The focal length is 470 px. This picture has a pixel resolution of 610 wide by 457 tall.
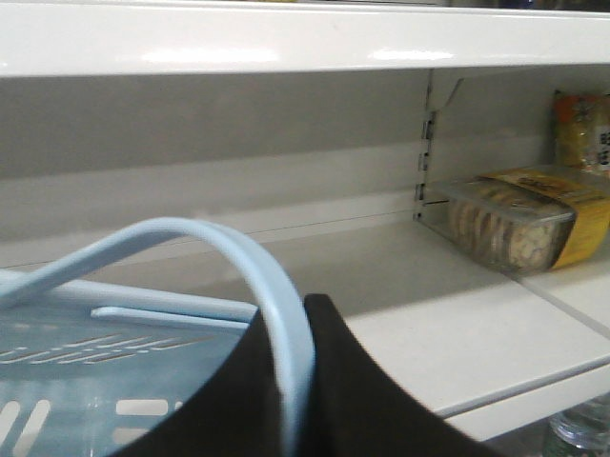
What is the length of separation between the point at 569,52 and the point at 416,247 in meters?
0.398

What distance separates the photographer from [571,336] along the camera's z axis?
0.479 metres

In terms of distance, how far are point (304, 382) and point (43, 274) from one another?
0.116 m

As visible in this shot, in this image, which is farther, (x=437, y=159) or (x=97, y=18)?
(x=437, y=159)

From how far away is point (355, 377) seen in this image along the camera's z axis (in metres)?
0.078

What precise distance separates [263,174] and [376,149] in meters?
0.169

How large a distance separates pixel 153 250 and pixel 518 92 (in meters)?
0.582

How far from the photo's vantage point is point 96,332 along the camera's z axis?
213 mm

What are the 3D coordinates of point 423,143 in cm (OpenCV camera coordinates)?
(18.6, -9.5, 69.4)

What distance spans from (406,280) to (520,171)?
0.257m

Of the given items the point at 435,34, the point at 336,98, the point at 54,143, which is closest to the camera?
the point at 435,34

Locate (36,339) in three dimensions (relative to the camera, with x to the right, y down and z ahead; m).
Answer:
(-0.125, 0.063, 0.226)

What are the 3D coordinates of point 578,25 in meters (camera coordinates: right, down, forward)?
(0.166, -0.108, 0.281)

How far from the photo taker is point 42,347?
9.42 inches

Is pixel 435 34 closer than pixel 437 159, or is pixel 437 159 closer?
pixel 435 34

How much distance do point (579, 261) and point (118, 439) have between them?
22.29 inches

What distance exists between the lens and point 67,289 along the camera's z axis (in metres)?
0.170

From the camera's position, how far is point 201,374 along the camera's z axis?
0.831ft

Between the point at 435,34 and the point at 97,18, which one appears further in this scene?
the point at 435,34

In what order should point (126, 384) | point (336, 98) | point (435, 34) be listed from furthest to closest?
point (336, 98) → point (126, 384) → point (435, 34)

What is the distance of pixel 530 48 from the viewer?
10.65 inches

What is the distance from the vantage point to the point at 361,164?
671mm

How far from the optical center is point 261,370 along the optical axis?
8.0 centimetres
